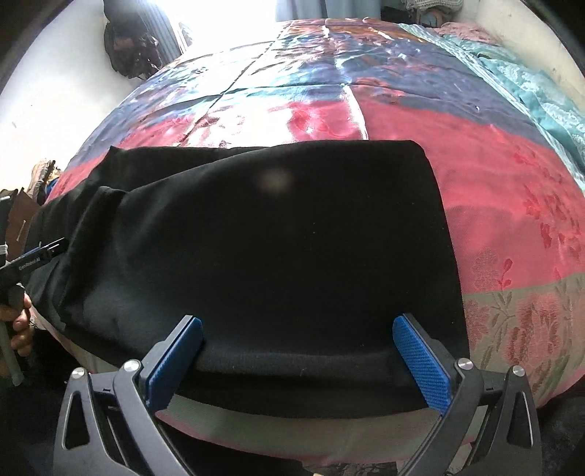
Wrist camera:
Could you check which is nearer to the camera, the pants at pixel column 273, row 237 or the spot at column 354, row 68? Answer: the pants at pixel column 273, row 237
What is the depth separation between the spot at column 262, row 402 and the spot at column 439, row 227, the farther of the two? Answer: around 2.2 centimetres
Find the depth of the spot at column 459, row 272. Answer: around 11.2 centimetres
What distance is the spot at column 292, row 255 from the camera at? Answer: around 11.7 centimetres
How do the spot at column 460, row 382 and the spot at column 367, row 250 compare, which is closer to the camera? Answer: the spot at column 460, row 382
how far apart the pants at pixel column 273, row 237 and the spot at column 292, row 255 Answer: around 1.5 centimetres
